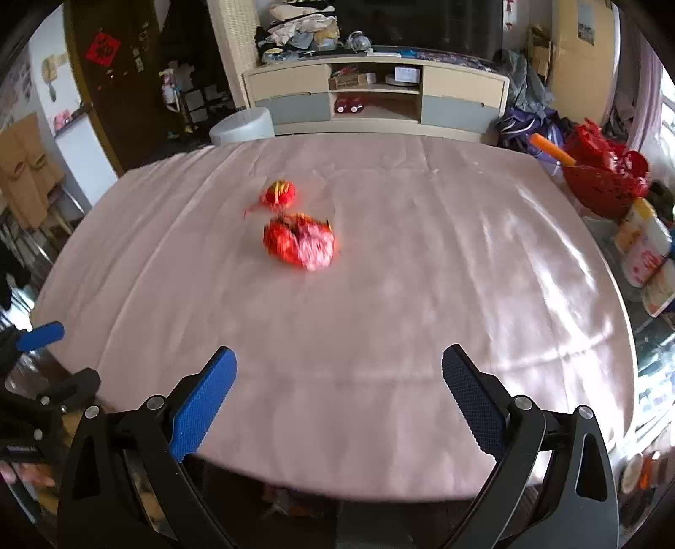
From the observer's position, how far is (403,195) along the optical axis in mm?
313

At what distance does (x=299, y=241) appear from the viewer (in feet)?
0.782

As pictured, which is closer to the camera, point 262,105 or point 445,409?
point 445,409

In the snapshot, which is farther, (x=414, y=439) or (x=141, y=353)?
(x=141, y=353)

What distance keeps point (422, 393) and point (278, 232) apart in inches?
7.32

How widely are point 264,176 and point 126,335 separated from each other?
30.0 cm

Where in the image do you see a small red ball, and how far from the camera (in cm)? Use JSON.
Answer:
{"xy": [279, 193], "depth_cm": 29.9}

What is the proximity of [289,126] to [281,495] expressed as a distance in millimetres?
1663

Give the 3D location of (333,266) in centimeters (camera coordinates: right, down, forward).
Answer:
(-0.3, -1.1, 25.3)

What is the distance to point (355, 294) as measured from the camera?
0.762ft

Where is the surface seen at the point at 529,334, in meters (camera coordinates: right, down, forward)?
(0.176, 0.052, 0.186)

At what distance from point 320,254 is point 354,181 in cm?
14.9

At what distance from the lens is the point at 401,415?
0.165 metres

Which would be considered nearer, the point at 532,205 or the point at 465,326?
the point at 465,326

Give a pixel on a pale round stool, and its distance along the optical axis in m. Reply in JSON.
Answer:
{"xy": [241, 127], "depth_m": 1.012}

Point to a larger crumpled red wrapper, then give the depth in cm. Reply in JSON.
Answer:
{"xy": [301, 242], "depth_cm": 23.9}

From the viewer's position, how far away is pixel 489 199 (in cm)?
29.9

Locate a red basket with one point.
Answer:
(603, 182)

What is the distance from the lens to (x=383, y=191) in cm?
32.0

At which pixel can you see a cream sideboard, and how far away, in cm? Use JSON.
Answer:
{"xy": [376, 97], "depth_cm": 135.8}

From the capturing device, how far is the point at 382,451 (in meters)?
0.151

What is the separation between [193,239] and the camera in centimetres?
30.1
